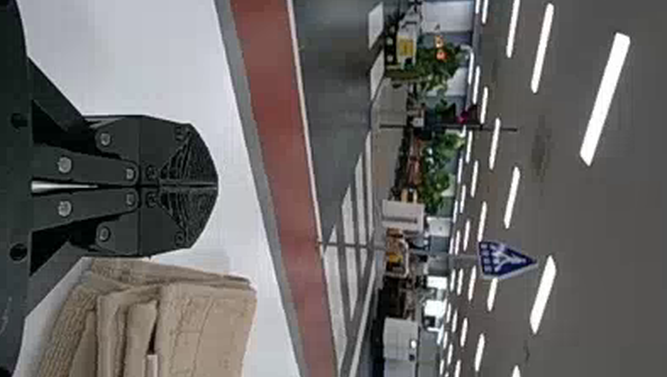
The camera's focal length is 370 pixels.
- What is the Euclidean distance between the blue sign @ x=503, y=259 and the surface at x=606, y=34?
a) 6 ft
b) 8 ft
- b) 8 ft
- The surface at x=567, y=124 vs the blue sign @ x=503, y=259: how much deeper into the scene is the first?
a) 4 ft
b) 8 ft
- a) 4 ft
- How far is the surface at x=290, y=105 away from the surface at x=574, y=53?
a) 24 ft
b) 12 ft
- b) 12 ft
